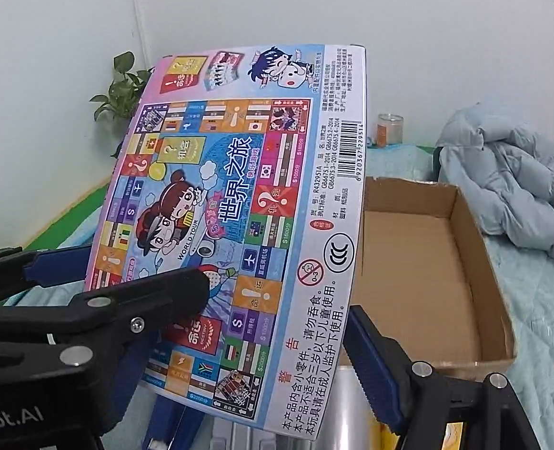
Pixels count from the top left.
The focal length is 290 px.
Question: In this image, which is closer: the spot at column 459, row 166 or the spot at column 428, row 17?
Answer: the spot at column 459, row 166

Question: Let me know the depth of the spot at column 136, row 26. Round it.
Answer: 89 centimeters

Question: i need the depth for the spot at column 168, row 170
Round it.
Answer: 12 centimeters

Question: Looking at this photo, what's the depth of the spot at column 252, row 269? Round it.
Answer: 11 centimeters

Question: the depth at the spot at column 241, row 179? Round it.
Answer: 12 centimeters

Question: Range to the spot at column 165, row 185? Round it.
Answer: 12 centimeters

